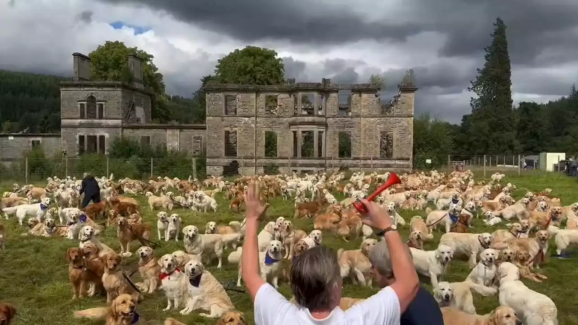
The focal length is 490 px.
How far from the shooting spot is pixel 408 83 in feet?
136

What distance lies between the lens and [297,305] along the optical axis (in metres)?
2.33

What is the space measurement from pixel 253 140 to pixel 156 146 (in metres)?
8.55

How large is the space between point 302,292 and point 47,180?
30796 mm

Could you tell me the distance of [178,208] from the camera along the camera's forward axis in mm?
18656

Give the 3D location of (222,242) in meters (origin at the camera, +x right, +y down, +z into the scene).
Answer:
(-1.38, 1.65, 10.09)

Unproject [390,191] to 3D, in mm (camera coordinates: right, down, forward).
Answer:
(4044, 1139, 19344)

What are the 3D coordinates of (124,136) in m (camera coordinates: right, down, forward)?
(-14.33, -2.23, 42.53)

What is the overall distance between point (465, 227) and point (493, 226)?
2397 mm

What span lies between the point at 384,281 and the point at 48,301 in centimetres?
660

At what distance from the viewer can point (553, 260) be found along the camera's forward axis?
10156 mm

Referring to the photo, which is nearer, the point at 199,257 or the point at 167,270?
the point at 167,270

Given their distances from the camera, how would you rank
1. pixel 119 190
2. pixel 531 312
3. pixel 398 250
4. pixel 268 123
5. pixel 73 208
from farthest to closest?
pixel 268 123, pixel 119 190, pixel 73 208, pixel 531 312, pixel 398 250

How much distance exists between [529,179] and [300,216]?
22.8 meters

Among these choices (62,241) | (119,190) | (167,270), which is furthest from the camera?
(119,190)

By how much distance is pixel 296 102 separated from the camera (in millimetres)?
41312

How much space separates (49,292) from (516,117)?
73912mm

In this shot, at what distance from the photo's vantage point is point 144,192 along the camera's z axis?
79.2ft

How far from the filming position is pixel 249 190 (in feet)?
8.94

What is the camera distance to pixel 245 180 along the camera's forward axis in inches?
1066

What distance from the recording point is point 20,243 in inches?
468

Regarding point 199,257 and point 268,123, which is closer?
point 199,257

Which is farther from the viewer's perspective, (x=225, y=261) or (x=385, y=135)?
(x=385, y=135)
